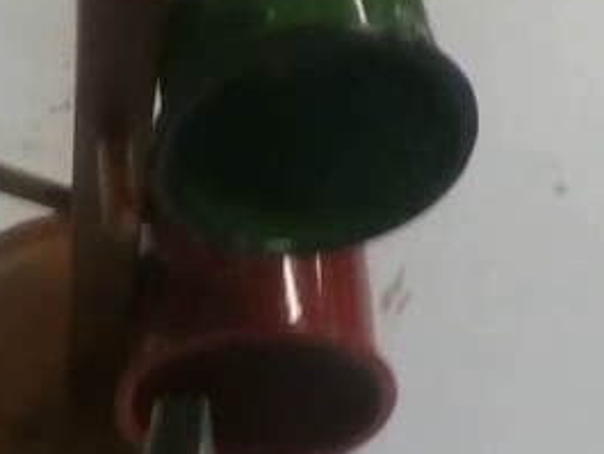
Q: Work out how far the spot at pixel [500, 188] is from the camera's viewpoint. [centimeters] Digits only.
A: 65.7
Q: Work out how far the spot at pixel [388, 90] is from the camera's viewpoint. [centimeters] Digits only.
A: 40.2
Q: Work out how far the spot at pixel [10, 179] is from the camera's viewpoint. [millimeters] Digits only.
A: 437
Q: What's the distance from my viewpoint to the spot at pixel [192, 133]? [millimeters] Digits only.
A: 391
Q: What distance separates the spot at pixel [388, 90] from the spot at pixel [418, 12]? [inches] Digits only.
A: 1.4
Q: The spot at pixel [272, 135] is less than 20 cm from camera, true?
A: no
